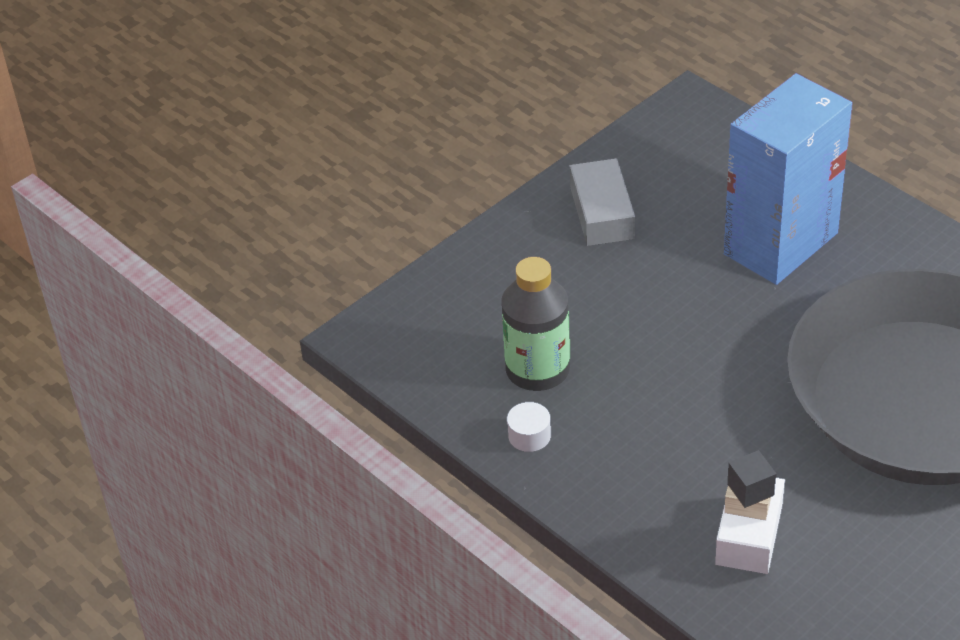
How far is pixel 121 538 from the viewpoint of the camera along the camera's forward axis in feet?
5.824

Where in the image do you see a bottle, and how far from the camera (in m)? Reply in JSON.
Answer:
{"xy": [535, 327], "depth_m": 1.702}

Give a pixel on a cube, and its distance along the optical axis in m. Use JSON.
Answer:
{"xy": [751, 479], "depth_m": 1.568}

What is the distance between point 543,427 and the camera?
5.574 ft

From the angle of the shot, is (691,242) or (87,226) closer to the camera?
(87,226)

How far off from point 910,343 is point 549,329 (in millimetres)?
334

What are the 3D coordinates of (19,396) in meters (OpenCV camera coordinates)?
(-0.718, 0.119, 3.069)

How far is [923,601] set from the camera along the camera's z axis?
1580 millimetres

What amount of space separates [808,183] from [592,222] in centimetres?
21.1

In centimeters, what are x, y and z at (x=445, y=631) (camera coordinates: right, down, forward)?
(-2.3, 20.9, 132.2)

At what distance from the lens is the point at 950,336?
5.826ft

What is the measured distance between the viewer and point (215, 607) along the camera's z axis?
1678 mm

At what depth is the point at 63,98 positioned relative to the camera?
11.747ft

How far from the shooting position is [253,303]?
318.6 centimetres

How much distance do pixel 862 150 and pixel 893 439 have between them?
1747 millimetres

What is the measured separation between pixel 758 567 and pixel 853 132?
75.73 inches

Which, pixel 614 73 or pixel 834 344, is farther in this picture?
pixel 614 73

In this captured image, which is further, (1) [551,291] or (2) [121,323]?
(1) [551,291]

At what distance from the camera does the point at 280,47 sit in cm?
365.3
